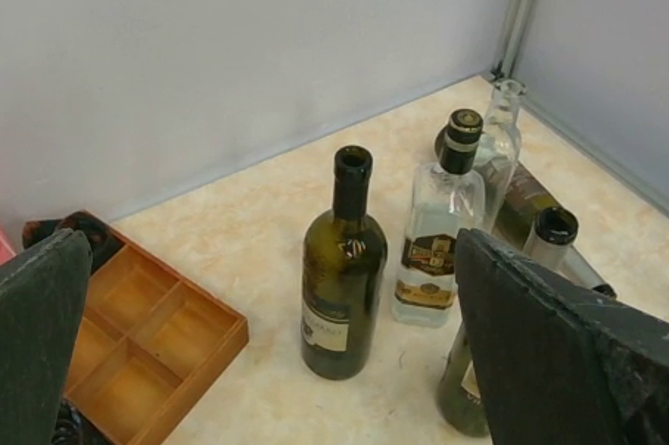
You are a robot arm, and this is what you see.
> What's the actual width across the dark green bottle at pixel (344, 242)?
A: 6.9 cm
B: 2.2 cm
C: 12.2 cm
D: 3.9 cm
A: 6.9 cm
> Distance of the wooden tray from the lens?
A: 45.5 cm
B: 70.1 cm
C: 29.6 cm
B: 70.1 cm
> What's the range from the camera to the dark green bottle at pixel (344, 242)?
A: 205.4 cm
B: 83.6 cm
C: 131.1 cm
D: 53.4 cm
D: 53.4 cm
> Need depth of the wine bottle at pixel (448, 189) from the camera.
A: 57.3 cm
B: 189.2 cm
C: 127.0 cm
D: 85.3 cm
A: 57.3 cm
